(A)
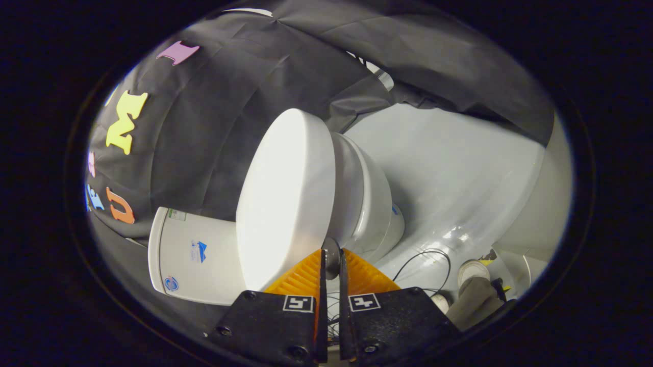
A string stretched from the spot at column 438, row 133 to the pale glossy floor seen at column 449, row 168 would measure 19.2 centimeters.
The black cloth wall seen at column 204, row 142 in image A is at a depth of 66.6 centimeters.
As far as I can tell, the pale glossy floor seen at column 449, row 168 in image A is 48.6 centimeters from the camera.
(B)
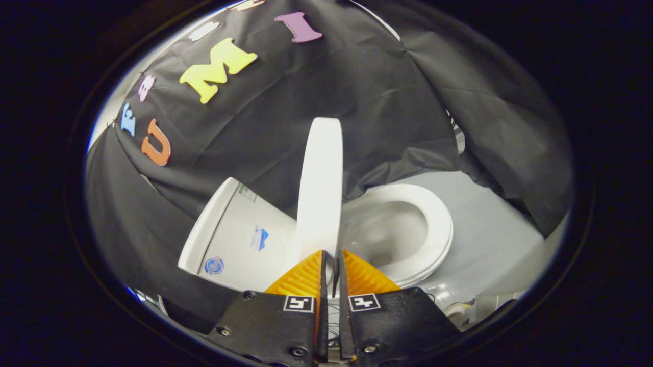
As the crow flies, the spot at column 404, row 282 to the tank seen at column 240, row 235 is 43.0 centimeters.
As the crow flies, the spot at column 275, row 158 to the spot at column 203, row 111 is 57.1 centimeters.
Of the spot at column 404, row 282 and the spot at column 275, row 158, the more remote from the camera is the spot at column 275, row 158.
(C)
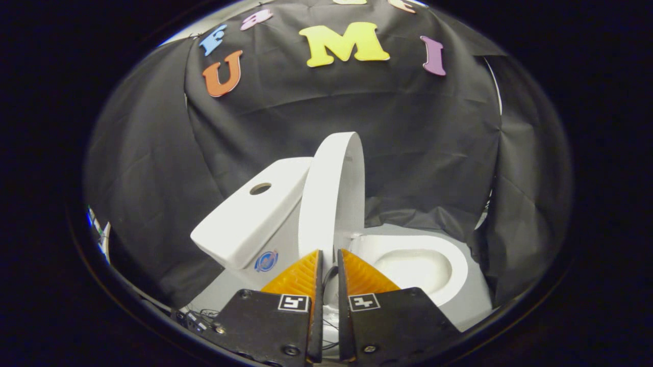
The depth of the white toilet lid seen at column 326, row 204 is 14.3 centimeters.
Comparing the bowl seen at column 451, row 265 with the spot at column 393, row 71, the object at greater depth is the spot at column 393, row 71.
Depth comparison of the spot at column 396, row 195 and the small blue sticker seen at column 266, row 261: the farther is the spot at column 396, row 195.
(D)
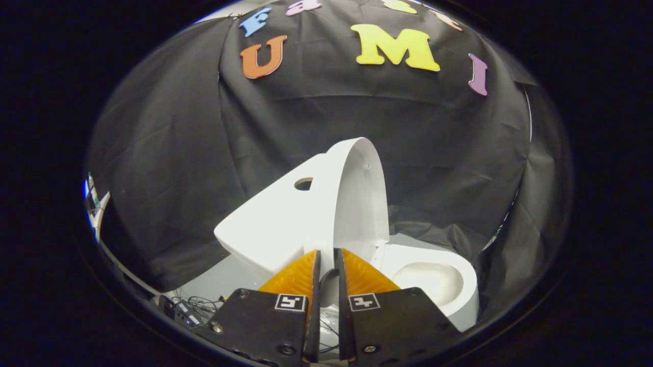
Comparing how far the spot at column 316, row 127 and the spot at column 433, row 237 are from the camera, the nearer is the spot at column 316, row 127.
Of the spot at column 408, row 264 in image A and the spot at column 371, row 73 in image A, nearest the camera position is the spot at column 408, row 264 in image A.
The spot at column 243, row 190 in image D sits 117.2 centimeters from the camera.
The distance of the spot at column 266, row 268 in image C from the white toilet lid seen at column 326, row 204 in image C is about 19.0 centimeters.
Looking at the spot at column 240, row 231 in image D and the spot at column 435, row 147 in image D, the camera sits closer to the spot at column 240, row 231 in image D.
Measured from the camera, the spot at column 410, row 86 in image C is 58.8 centimeters away.
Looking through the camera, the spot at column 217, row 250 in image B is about 29.0 centimeters away.
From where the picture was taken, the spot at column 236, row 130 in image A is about 74.4 centimeters away.
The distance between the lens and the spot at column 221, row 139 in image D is 88.5 centimeters.
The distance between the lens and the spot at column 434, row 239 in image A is 45.3 centimeters.
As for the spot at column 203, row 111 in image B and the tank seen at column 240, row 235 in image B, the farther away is the spot at column 203, row 111 in image B.
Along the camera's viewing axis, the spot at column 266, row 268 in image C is 22.2 centimeters out.
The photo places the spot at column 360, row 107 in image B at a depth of 79.2 centimeters.
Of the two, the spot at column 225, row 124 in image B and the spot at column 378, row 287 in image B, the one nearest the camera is the spot at column 378, row 287 in image B.
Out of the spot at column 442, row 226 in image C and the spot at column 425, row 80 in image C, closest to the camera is the spot at column 425, row 80 in image C.
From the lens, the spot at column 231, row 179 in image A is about 91.4 centimeters away.
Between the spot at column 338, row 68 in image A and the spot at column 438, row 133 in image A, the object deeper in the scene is the spot at column 338, row 68 in image A.
